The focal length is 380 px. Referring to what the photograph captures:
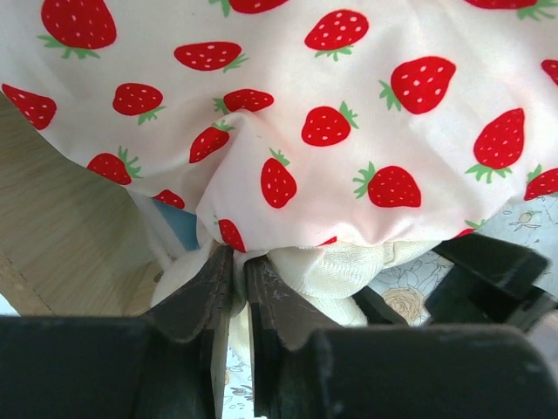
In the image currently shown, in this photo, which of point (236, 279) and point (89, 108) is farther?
point (236, 279)

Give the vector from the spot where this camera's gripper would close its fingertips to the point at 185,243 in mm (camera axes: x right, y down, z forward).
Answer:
(-25, -6, 5)

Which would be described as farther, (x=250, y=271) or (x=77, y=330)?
(x=250, y=271)

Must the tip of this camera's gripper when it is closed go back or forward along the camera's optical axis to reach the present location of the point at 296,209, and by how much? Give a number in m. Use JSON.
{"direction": "back", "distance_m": 0.027}

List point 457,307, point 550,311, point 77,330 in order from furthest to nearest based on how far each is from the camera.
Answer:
point 457,307 > point 550,311 > point 77,330

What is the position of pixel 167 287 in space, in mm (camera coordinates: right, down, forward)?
(-44, 31, 143)

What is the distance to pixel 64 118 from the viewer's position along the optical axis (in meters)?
0.11

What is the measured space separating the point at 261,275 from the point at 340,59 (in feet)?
0.21

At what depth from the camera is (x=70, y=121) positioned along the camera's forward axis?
11.4 centimetres

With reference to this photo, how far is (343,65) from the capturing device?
0.11m

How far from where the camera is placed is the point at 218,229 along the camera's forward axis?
12.1 cm

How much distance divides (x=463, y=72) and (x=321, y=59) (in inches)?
1.52

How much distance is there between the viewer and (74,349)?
3.0cm

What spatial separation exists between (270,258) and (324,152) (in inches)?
1.59

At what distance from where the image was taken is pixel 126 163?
0.395ft

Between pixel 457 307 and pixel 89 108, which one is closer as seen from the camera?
pixel 89 108

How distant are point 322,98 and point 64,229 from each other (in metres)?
0.12

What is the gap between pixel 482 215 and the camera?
5.12 inches

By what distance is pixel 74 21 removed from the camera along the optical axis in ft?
0.32

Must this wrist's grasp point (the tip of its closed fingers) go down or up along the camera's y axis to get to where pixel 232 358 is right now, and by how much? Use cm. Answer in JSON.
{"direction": "down", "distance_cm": 11.2}

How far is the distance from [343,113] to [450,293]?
6.64 inches

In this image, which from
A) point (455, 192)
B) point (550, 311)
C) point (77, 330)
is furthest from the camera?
point (550, 311)

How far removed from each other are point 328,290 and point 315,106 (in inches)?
2.47

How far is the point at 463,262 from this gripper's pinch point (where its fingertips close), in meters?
0.12

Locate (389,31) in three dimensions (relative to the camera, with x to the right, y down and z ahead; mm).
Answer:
(29, -47, 101)

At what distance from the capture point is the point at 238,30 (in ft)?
0.33

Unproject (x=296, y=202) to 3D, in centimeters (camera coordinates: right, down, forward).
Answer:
(0.5, -0.2, 12.1)
